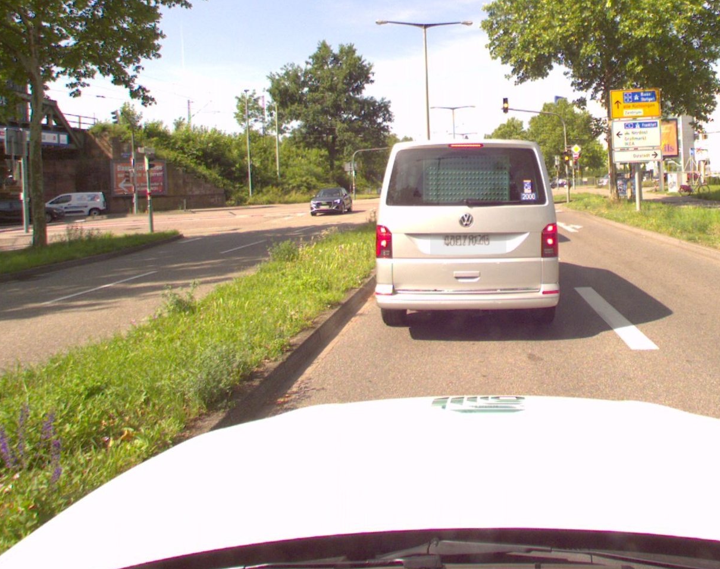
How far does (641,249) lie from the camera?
11.7m

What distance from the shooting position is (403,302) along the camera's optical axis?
558 centimetres

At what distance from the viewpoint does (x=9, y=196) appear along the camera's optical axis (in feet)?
153

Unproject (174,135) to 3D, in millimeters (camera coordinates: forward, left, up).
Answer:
(54061, 16100, 13314)

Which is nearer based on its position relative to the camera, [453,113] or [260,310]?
[260,310]

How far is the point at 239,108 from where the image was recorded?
207 ft

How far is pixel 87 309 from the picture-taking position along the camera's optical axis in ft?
29.8

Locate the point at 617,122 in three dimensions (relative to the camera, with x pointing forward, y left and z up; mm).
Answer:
(21067, -10305, 6252)

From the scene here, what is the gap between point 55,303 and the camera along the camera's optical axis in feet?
32.3

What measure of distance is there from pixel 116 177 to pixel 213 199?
734 centimetres

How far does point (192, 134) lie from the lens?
5633 cm

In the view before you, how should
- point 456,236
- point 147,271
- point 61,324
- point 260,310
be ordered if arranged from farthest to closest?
point 147,271, point 61,324, point 260,310, point 456,236

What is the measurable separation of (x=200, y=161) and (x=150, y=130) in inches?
190

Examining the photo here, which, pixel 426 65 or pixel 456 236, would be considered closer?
pixel 456 236

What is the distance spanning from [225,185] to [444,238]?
50.8 metres

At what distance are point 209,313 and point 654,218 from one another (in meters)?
15.0

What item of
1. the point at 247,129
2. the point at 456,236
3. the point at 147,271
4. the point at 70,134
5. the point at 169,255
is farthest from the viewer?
the point at 247,129

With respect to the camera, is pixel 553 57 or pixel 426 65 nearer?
pixel 553 57

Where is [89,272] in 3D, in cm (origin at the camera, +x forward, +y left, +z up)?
(1370, 555, 36)

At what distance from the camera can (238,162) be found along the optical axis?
55934 mm

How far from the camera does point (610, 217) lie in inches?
734

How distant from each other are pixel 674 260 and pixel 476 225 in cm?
635

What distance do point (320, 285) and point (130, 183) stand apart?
38508 mm
